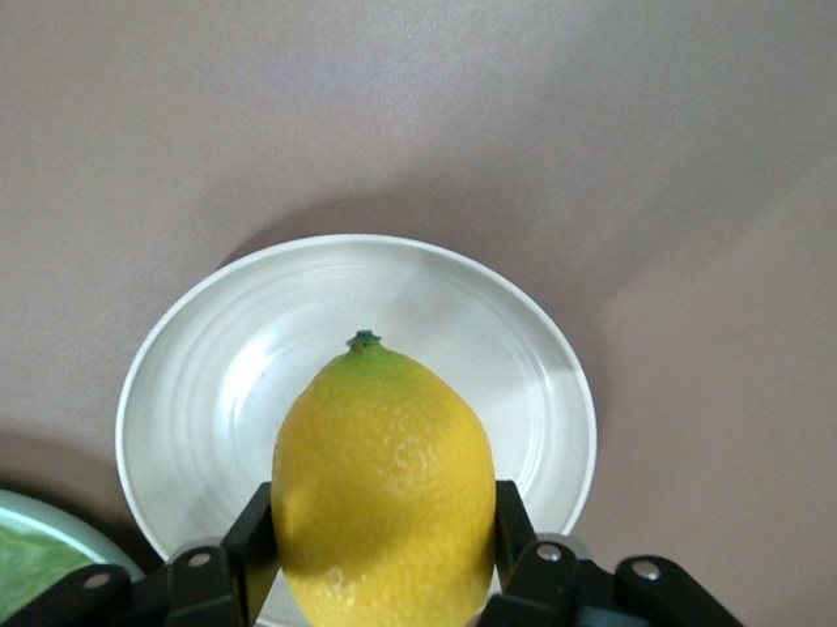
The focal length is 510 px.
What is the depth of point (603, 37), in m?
0.190
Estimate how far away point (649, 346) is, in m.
0.235
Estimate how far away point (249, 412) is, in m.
0.228
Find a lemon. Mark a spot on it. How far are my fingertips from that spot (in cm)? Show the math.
Where the fingertips would meet: pixel (388, 499), depth ≈ 16.4 cm
Lemon: pixel (382, 489), depth ≈ 11.6 cm
Ahead = object depth - fingertip depth = 11.6 - 16.4 = -4.8 cm
Right of the fingertips ≈ 0.2 cm
Down from the fingertips ≈ -2.0 cm
Total distance = √(ahead² + right² + down²) = √((-4.8)² + 0.2² + (-2.0)²) = 5.2 cm
